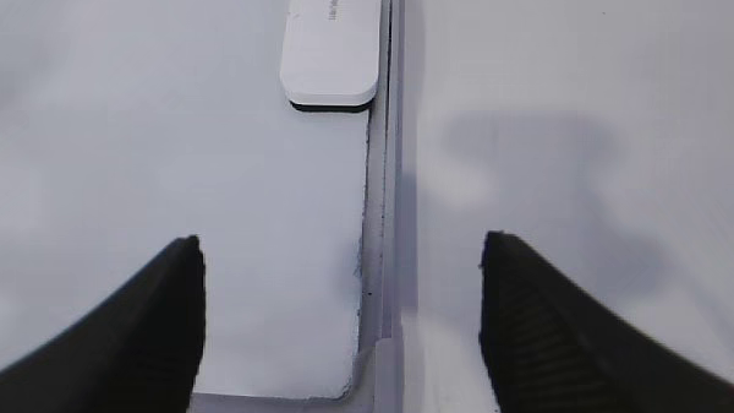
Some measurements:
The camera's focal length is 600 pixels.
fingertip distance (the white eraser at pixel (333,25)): 0.290 m.
